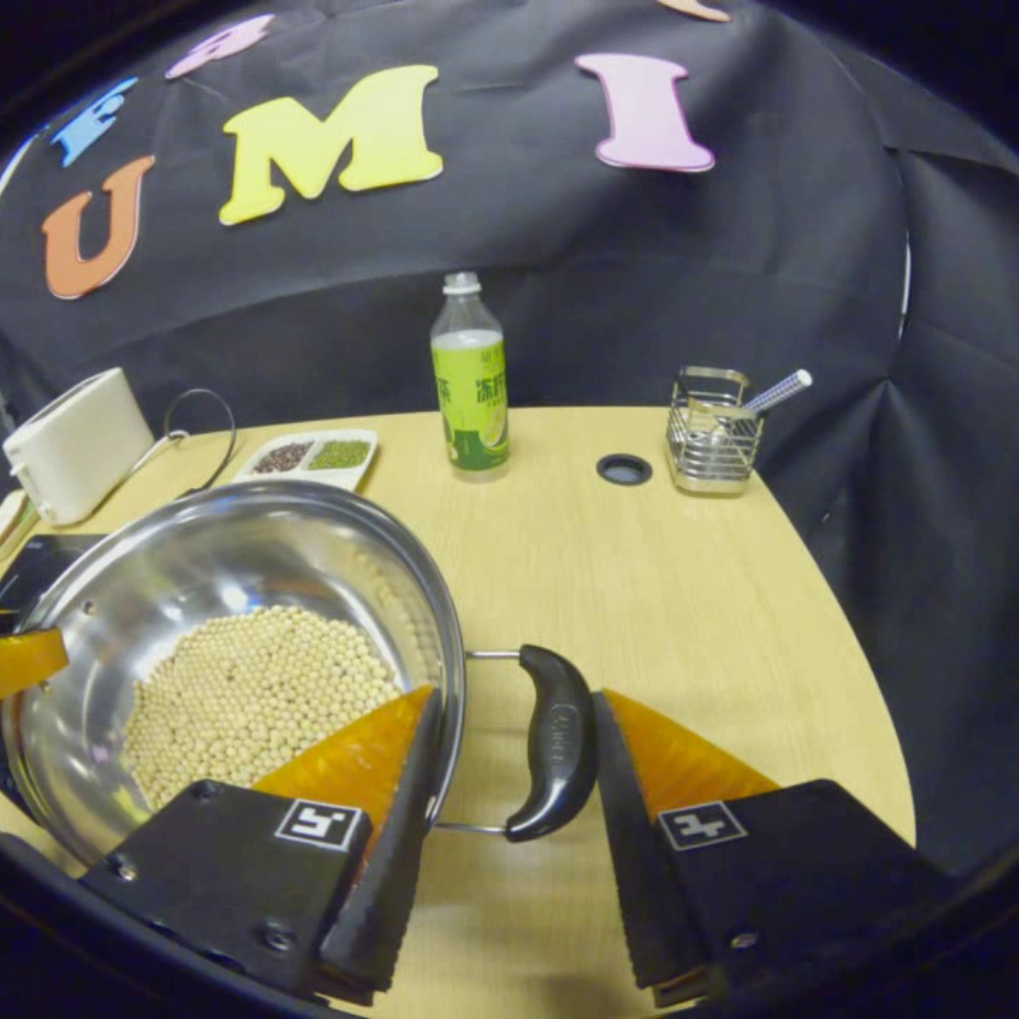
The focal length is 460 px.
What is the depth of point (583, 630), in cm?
29.9
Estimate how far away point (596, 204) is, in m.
0.48
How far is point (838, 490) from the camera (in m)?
0.78
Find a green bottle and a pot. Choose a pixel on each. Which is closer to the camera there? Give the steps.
Green bottle: at (466, 334), depth ≈ 35.0 cm
Pot: at (252, 547), depth ≈ 25.7 cm
Compare the depths: 25.7 < 35.0
Closer: pot
